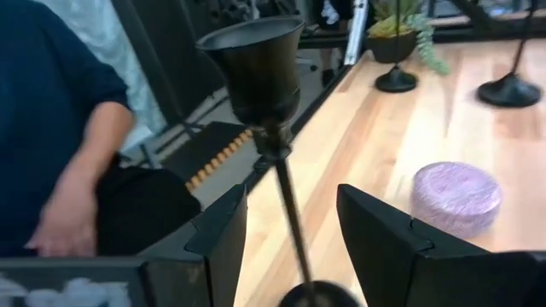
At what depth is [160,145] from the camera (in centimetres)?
222.9

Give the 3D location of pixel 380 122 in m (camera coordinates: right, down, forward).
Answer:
(0.151, -0.044, 0.389)

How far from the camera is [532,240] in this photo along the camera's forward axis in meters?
0.22

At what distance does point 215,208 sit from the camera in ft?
0.27

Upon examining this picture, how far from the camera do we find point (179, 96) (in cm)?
239.1

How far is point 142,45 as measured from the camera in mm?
2040

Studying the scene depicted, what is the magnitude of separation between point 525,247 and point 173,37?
245.7 centimetres

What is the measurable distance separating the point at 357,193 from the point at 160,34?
2410mm

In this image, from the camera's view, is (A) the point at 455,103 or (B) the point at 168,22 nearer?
(A) the point at 455,103

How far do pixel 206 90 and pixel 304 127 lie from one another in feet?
7.74

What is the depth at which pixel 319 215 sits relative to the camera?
11.20 inches

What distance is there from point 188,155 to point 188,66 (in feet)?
2.83

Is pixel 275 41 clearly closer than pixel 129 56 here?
Yes

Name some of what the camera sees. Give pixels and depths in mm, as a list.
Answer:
- dark blue sleeve [101, 85]: 650 mm

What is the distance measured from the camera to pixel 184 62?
2363 mm

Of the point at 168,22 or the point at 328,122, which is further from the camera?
the point at 168,22

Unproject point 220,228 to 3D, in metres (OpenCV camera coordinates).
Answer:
(-0.013, 0.019, 0.071)

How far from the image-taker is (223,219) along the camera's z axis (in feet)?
0.25
